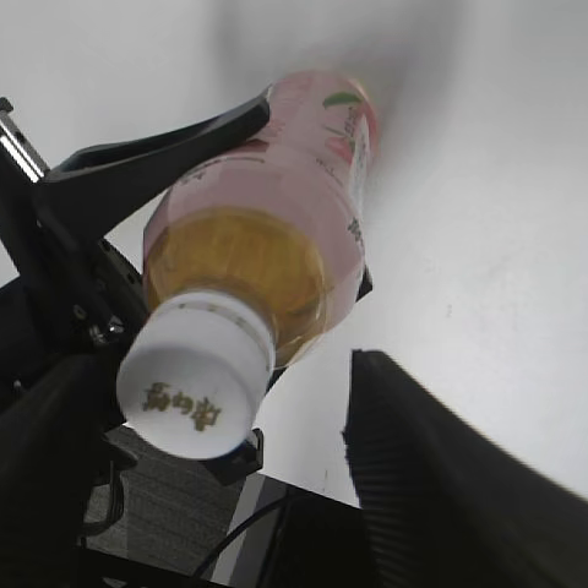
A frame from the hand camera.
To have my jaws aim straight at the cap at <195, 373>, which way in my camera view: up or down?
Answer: up
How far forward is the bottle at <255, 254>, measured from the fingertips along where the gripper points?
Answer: about 1.7 cm
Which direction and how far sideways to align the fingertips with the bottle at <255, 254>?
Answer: 0.7 cm right
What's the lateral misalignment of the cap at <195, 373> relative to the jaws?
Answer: 0.5 cm left
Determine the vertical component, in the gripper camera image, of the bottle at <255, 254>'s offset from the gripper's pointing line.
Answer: 2.4 cm up
